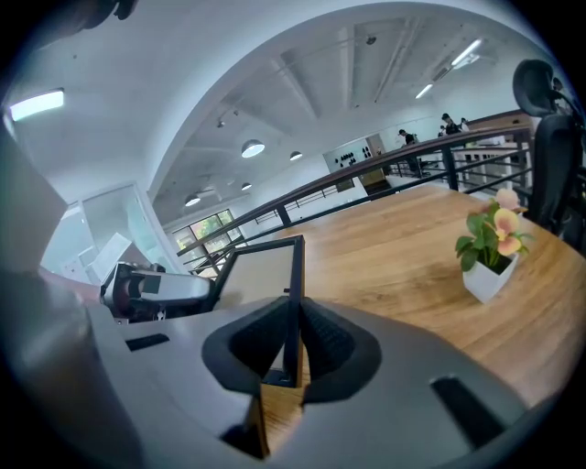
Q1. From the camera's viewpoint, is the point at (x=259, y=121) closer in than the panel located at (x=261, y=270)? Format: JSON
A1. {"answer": false}

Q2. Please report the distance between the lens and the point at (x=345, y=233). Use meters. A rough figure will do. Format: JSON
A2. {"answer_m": 0.51}

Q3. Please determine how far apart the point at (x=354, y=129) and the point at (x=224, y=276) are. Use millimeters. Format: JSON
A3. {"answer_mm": 6536}

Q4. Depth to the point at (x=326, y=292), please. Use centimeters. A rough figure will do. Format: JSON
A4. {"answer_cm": 29}

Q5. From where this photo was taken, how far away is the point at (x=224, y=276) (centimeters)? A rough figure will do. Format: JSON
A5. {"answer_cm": 15}

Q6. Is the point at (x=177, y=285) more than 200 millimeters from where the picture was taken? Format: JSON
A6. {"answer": false}

